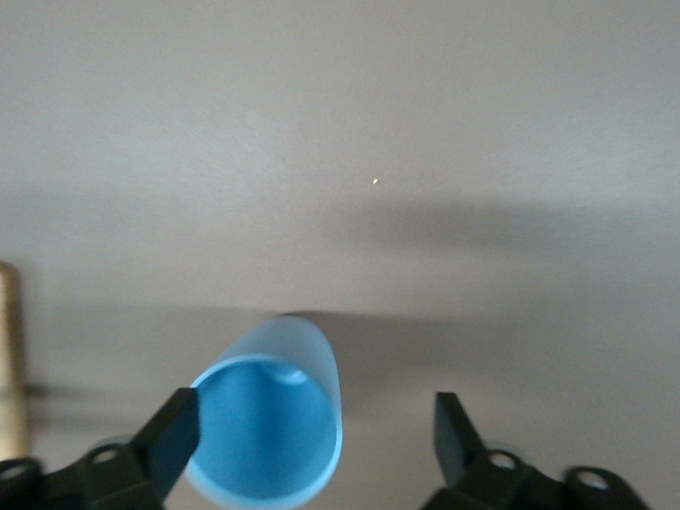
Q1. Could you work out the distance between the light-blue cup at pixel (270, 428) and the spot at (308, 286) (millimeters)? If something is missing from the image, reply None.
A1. 92

